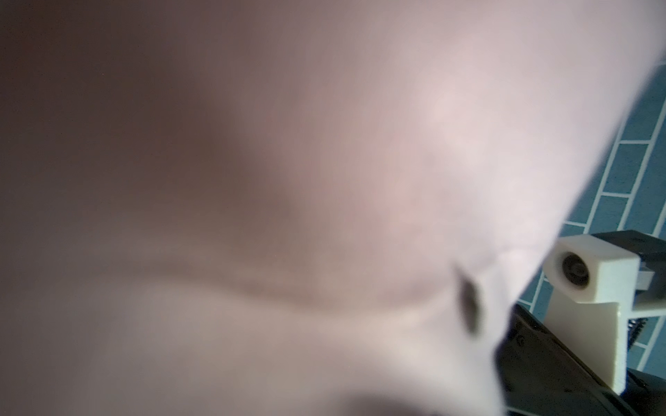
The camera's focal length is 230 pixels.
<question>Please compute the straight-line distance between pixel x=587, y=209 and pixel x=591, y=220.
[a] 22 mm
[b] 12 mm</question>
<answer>a</answer>
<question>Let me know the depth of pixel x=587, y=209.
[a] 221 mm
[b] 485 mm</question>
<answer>b</answer>
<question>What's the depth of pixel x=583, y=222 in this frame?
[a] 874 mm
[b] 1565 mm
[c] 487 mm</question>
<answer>c</answer>
